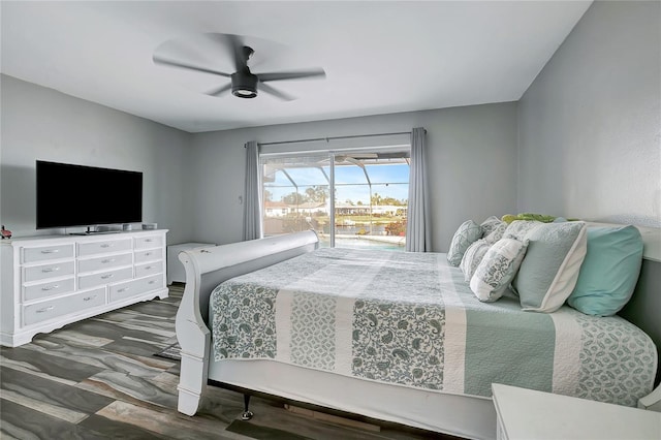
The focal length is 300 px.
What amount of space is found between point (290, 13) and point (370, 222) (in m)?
3.21

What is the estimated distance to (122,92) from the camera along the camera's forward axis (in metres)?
3.47

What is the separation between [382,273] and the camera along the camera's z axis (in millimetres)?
2240

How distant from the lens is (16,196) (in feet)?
10.3

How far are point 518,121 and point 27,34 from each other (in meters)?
4.89

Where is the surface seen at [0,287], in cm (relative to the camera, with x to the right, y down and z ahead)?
(-302, 62, 276)

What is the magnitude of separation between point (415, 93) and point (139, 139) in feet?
12.9

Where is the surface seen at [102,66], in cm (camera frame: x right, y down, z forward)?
(-215, -145, 284)

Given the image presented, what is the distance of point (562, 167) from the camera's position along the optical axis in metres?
2.47

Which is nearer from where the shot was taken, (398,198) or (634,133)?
(634,133)

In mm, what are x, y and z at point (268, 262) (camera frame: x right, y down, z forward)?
(-521, 357, 2512)

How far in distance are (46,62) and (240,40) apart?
6.37 feet

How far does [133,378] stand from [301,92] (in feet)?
10.2

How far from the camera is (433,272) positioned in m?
2.28

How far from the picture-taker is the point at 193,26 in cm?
222

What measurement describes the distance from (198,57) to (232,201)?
114 inches

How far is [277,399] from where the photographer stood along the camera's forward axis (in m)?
1.67

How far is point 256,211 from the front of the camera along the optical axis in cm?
493

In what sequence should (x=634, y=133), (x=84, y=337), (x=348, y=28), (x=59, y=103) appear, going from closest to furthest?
1. (x=634, y=133)
2. (x=348, y=28)
3. (x=84, y=337)
4. (x=59, y=103)

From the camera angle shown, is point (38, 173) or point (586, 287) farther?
point (38, 173)

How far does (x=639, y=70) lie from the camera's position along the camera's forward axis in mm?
1516

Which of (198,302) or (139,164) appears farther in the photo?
(139,164)

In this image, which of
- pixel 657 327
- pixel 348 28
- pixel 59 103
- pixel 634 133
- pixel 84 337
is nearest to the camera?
pixel 657 327
